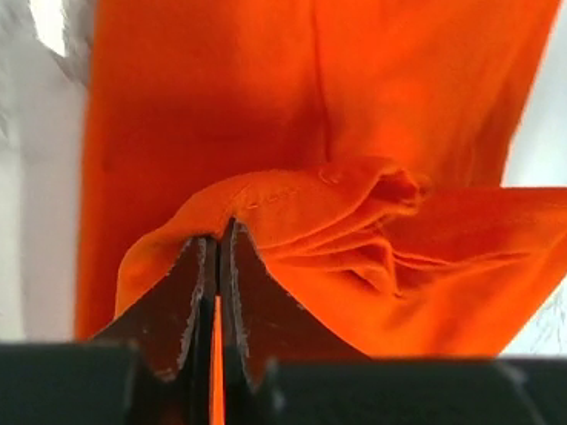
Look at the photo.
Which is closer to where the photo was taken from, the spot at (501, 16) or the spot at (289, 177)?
The spot at (289, 177)

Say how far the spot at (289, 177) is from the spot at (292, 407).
14.6cm

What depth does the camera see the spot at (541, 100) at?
31.2cm

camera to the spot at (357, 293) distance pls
22.9cm

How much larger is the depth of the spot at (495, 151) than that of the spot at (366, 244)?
7.0cm

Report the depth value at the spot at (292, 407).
3.3cm

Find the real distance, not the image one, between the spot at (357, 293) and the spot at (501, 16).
12.8cm

